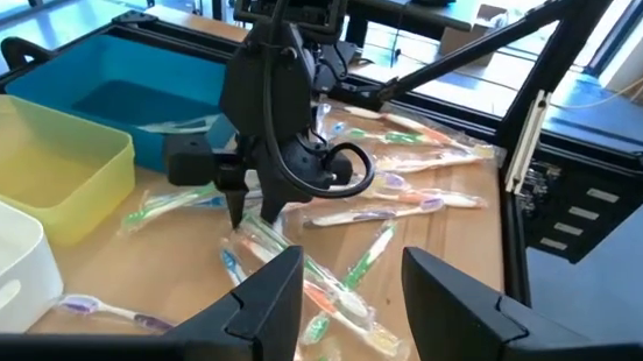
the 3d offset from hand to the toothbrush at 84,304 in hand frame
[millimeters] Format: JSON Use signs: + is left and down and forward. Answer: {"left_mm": 220, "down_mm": 151, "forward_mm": 186}
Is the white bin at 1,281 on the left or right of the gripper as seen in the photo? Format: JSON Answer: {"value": "left"}
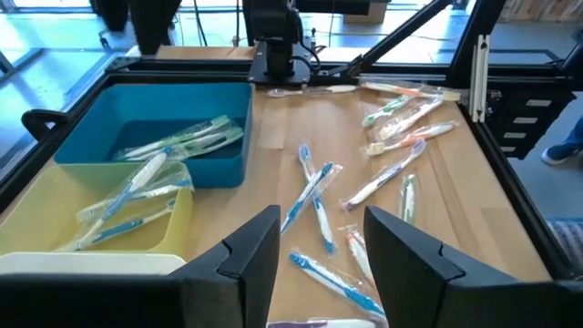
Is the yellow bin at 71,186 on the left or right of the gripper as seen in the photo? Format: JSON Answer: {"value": "left"}
